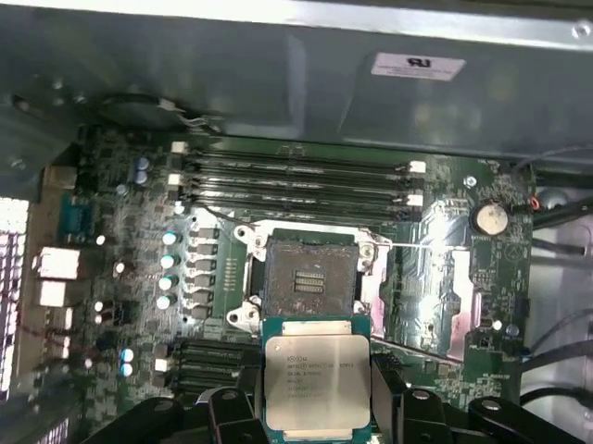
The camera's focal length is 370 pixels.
Operator: Along the viewing direction, how far away is point (221, 205)?
1) 241 millimetres
2) 80 millimetres
3) 46 millimetres
4) 139 millimetres
Robot: 1
Operator: Find the depth of the cpu at pixel (317, 383).
1) 79 millimetres
2) 144 millimetres
3) 262 millimetres
4) 43 millimetres
Robot: 2
Operator: What's the camera's distance to the open black-framed socket at pixel (308, 278)?
1) 472 millimetres
2) 238 millimetres
Robot: 2
Operator: distance from camera to point (504, 294)?
1) 239 millimetres
2) 142 millimetres
Robot: 1
Operator: How much distance separates the camera from point (469, 308)?
1) 83 millimetres
2) 238 millimetres
3) 140 millimetres
Robot: 2
Operator: Compared with point (97, 320), is point (108, 106) farther from the camera?
1) No
2) Yes
Robot: 1
Operator: what depth is the green motherboard at pixel (500, 268) at
1) 113 millimetres
2) 240 millimetres
Robot: 2
Operator: how far the open black-framed socket at pixel (308, 278) from the cpu at pixel (317, 383)
1) 12 millimetres
2) 24 millimetres
3) 48 millimetres
4) 98 millimetres
Robot: 4
